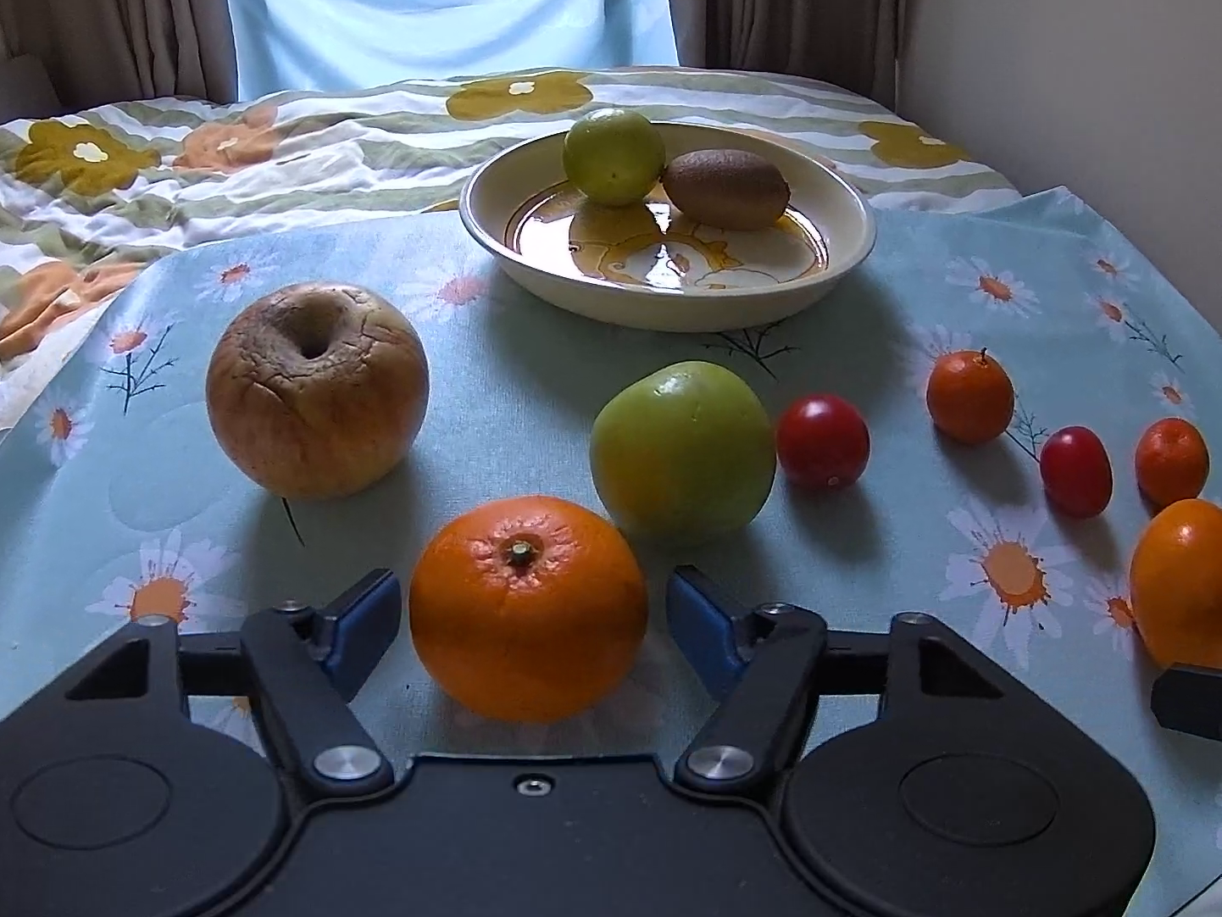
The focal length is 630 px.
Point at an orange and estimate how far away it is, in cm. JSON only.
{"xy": [528, 609], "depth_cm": 12.5}
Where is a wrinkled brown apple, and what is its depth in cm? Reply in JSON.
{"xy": [318, 387], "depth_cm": 17.1}
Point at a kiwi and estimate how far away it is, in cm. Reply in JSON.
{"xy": [727, 188], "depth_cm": 29.1}
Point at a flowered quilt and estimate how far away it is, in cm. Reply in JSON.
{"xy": [121, 188], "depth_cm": 92.1}
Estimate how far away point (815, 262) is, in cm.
27.9
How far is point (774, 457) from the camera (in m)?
0.172
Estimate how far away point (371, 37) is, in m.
1.346
